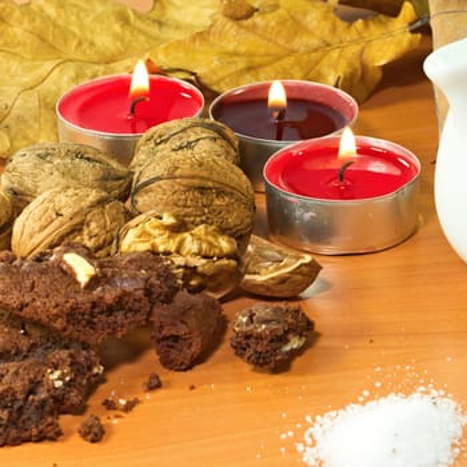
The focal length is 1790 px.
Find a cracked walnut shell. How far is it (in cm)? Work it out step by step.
Location: (187, 251)
Edge pixels: (124, 224), (242, 275)
Size in pixels = √((242 - 124)² + (275 - 224)²) = 129 px
True size ≈ 3.1 cm
Distance from the camera = focal length · true size / size in pixels = 1790 · 3.1 / 129 = 43.0 cm
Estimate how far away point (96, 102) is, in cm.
52.3
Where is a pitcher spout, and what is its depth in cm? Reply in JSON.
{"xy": [450, 66], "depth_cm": 41.4}
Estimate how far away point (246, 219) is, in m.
0.457
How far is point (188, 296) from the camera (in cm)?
42.5
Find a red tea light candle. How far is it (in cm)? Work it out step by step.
Location: (342, 195)
Edge pixels: (266, 196), (416, 192)
Size in pixels = √((416 - 266)² + (196 - 192)²) = 150 px
True size ≈ 4.0 cm
Distance from the camera = focal length · true size / size in pixels = 1790 · 4.0 / 150 = 47.7 cm
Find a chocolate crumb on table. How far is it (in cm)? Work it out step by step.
Location: (270, 334)
Edge pixels: (231, 346), (312, 322)
Size in pixels = √((312 - 231)² + (346 - 322)²) = 84 px
True size ≈ 2.0 cm
Distance from the camera = focal length · true size / size in pixels = 1790 · 2.0 / 84 = 42.6 cm
